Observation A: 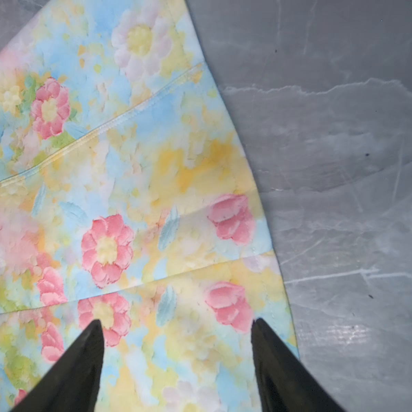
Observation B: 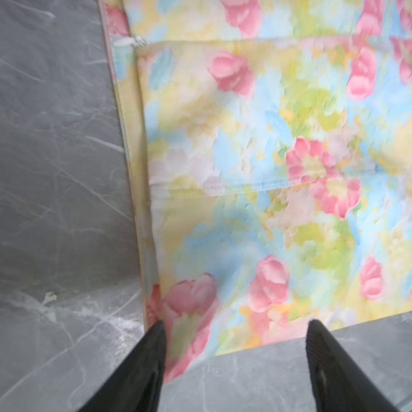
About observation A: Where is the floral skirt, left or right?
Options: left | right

left

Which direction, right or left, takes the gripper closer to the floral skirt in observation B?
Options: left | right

right

